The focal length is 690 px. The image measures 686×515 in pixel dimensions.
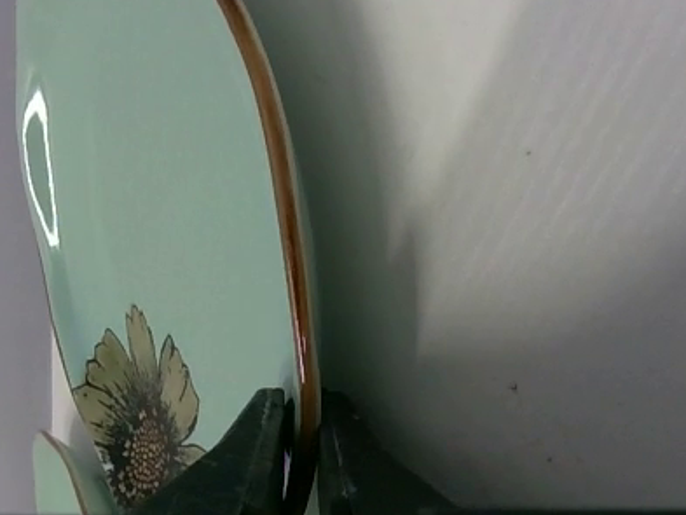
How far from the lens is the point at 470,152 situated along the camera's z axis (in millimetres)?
106

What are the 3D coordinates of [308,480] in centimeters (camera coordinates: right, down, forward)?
(-0.7, 4.3, 12.9)

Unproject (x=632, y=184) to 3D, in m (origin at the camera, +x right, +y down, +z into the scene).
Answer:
(0.035, -0.009, 0.086)

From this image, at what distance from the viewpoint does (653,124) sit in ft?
0.27

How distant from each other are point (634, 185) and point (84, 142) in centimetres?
18.7

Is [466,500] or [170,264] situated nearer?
[466,500]

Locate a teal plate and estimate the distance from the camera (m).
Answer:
(133, 208), 0.208 m

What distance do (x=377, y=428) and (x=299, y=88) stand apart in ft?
0.23

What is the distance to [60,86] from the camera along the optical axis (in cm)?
23.0

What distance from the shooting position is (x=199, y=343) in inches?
7.45

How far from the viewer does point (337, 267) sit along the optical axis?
0.458 ft

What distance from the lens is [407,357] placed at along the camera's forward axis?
0.411 feet

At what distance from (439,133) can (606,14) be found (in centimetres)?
3.2

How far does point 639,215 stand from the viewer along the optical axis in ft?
0.28

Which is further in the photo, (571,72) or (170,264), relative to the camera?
(170,264)

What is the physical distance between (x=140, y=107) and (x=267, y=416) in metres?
0.10

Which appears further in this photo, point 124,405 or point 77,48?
point 124,405

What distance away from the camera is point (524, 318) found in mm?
102
